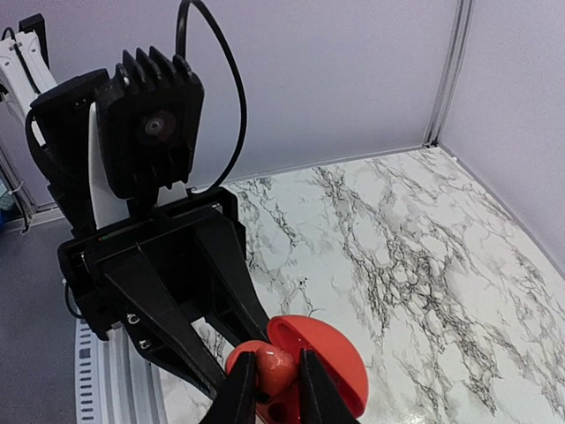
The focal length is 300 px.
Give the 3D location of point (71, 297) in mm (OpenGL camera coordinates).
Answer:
(-322, -137, -394)

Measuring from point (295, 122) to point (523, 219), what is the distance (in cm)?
55.5

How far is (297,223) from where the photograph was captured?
1.677ft

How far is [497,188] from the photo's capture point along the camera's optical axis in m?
0.583

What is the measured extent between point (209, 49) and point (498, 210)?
654mm

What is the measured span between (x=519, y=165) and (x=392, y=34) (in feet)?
1.296

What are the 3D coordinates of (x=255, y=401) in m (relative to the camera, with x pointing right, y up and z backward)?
(-0.006, -0.063, -0.087)

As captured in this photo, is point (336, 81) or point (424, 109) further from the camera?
point (424, 109)

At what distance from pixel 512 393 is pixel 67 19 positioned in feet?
2.833

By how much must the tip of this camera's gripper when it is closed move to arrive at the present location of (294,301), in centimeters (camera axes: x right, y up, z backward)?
(2.5, -7.4, -31.2)

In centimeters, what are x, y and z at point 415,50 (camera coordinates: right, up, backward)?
(31.8, 36.1, -57.7)

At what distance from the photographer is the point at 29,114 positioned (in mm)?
142

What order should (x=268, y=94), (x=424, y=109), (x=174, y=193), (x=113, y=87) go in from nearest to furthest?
1. (x=113, y=87)
2. (x=174, y=193)
3. (x=268, y=94)
4. (x=424, y=109)

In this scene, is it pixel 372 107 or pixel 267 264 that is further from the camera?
pixel 372 107

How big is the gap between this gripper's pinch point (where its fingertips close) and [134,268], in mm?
69

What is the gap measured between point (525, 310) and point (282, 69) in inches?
23.96

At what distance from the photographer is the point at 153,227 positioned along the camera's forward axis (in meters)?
0.135

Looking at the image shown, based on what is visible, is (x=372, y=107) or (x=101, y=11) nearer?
(x=101, y=11)

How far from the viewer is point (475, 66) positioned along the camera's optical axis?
0.555m

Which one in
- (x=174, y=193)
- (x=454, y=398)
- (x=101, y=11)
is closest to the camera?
(x=174, y=193)

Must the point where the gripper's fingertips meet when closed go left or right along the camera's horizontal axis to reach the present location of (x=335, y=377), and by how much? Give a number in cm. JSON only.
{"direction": "right", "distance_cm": 1.8}

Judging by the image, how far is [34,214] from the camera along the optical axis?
1.718 ft

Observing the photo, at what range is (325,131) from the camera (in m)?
0.655

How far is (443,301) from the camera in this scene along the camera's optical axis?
394mm

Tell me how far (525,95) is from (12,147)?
3.383ft

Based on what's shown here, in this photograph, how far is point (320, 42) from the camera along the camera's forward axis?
513 millimetres

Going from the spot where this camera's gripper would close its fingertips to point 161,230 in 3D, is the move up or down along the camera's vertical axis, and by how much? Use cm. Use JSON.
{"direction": "up", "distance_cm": 4.2}
